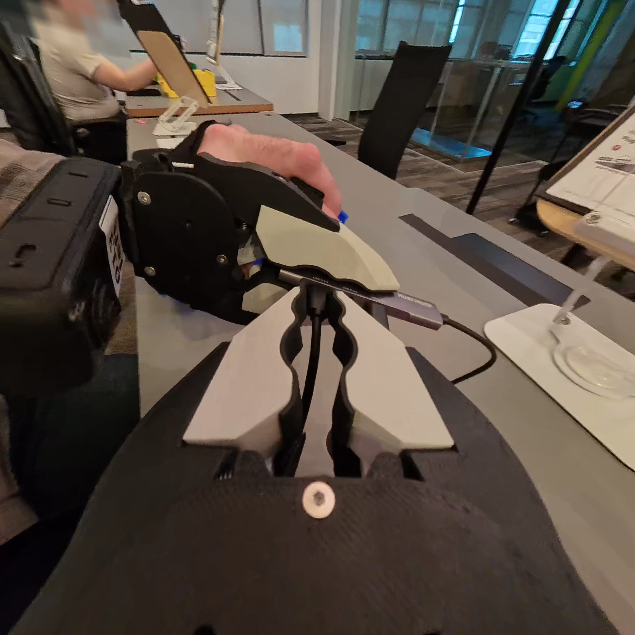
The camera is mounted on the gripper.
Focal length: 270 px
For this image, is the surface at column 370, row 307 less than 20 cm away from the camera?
yes
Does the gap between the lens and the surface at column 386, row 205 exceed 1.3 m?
no
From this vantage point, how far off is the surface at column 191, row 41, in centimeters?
357 cm
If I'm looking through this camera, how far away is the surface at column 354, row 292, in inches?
6 in
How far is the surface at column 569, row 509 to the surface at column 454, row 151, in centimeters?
410 cm
